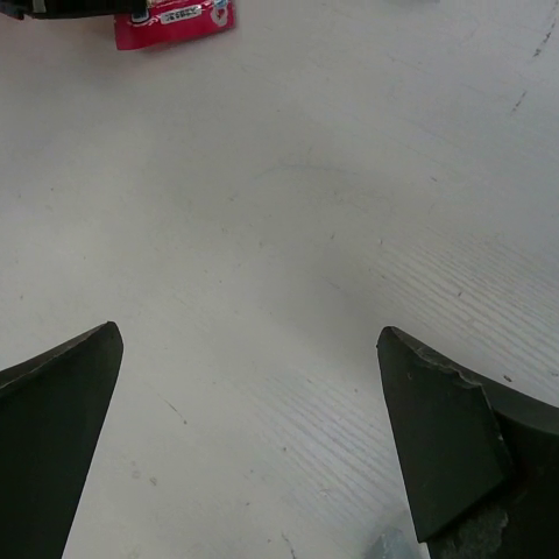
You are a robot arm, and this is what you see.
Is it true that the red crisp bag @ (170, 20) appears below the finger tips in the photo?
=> No.
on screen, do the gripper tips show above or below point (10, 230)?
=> Below.
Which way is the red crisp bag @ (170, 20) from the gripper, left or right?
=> Left.
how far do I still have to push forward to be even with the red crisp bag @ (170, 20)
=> 275mm.
